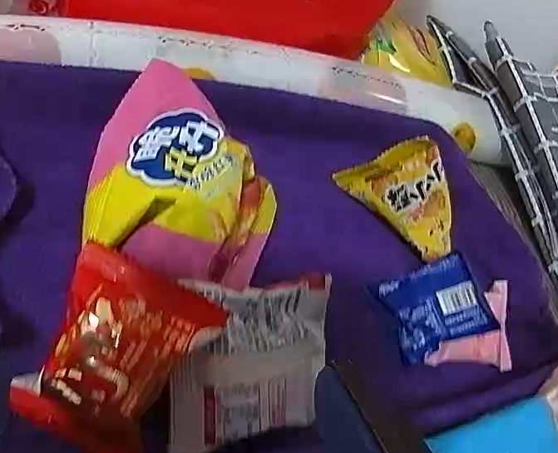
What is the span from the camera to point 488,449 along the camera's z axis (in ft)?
0.573

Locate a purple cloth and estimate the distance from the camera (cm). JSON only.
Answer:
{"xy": [319, 158], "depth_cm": 33.1}

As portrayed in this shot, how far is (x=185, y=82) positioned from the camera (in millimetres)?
208

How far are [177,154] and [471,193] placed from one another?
0.244 m

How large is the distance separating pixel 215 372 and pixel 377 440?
0.100 metres

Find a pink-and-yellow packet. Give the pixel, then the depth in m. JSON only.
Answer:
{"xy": [178, 174], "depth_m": 0.179}

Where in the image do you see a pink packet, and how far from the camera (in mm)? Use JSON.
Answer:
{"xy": [481, 345], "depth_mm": 271}

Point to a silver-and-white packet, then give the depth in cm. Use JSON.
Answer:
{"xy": [253, 374], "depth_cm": 18.2}

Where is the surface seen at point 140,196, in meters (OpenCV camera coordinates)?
(-0.048, -0.011, 0.176)

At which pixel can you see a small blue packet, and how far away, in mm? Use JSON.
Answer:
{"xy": [436, 316], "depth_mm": 253}

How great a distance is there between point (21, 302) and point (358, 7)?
29.9 cm

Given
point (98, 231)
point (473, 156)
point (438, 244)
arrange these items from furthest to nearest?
point (473, 156), point (438, 244), point (98, 231)

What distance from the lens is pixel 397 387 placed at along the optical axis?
9.79 inches

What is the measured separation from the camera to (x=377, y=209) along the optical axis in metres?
0.318

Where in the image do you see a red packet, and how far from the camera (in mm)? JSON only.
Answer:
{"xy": [120, 357], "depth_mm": 157}

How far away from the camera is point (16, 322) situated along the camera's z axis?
17.7 cm

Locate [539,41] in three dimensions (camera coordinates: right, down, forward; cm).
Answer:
(38.0, -25.2, 62.4)

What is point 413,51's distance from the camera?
1.480ft

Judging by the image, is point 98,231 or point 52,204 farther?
point 52,204

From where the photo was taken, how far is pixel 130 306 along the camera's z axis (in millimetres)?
164

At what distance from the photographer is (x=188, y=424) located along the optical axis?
17.4 centimetres

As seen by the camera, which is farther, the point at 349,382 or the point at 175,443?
the point at 175,443

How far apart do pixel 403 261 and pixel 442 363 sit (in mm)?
68
